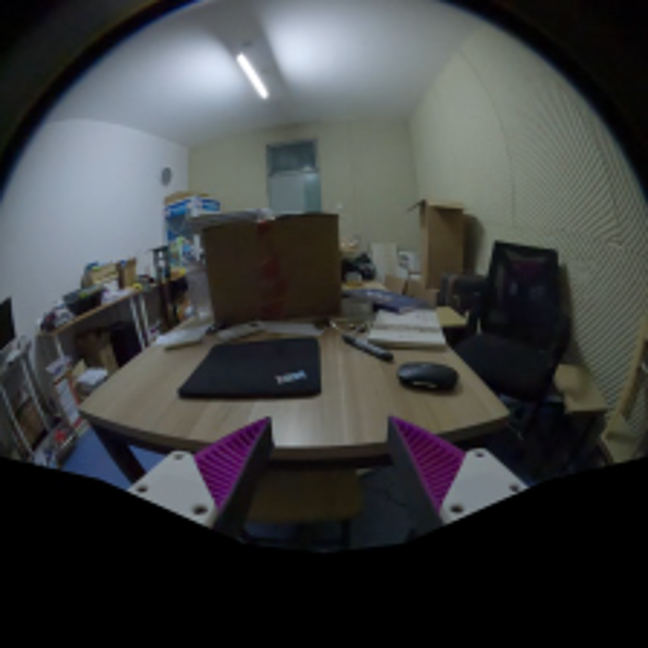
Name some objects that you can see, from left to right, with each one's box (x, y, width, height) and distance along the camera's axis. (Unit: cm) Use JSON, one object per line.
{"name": "brown cardboard box", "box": [119, 257, 17, 32], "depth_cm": 198.4}
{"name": "brown cardboard box", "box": [202, 214, 139, 113], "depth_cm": 72.3}
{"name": "wooden stool", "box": [246, 469, 116, 78], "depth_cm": 45.2}
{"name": "purple book", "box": [344, 289, 87, 26], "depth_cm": 79.6}
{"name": "open notebook", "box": [367, 310, 79, 37], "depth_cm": 58.0}
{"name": "black computer mouse", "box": [396, 362, 61, 29], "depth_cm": 37.4}
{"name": "brown cardboard box", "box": [405, 278, 32, 29], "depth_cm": 248.6}
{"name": "brown cardboard box", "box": [414, 200, 52, 89], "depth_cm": 194.4}
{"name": "black office chair", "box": [454, 243, 116, 191], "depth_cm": 101.9}

